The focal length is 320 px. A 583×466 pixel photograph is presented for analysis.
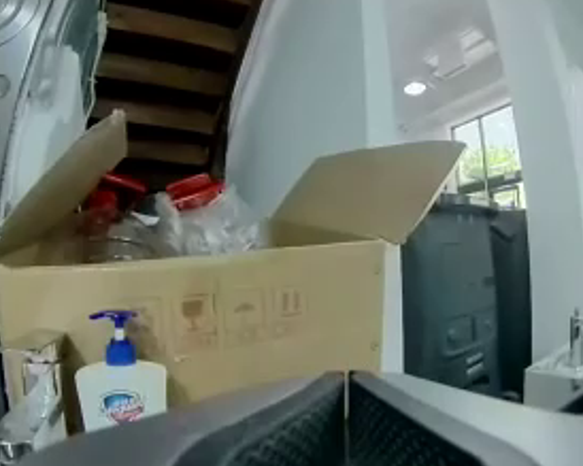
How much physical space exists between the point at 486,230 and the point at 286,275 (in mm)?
1052

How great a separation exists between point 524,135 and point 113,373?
1.54 metres

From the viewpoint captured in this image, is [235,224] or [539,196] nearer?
[235,224]

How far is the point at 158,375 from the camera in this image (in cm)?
32.3

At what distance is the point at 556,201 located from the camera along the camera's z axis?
1003mm

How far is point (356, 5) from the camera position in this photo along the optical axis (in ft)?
2.82

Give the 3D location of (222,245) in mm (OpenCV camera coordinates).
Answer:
(-140, 26, 650)

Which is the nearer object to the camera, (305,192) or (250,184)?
(305,192)

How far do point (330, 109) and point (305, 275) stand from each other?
727 millimetres

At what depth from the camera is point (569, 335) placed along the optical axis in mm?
939

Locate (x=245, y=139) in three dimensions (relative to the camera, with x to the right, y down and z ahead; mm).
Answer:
(-296, -586, 1975)

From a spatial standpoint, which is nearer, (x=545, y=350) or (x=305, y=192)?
(x=305, y=192)

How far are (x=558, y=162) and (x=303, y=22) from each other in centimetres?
124.2

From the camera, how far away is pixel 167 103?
194.8 cm

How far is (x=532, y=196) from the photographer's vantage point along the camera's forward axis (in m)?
1.10

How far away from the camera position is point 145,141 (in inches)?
83.67

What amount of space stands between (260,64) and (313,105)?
934mm

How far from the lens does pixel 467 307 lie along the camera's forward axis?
1024mm

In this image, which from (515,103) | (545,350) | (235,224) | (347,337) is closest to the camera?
(347,337)

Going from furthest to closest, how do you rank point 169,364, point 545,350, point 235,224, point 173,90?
point 173,90, point 545,350, point 235,224, point 169,364

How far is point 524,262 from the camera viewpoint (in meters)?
1.28

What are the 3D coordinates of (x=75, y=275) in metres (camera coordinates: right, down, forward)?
(-0.241, 0.049, 0.331)

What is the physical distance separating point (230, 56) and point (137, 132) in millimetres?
865
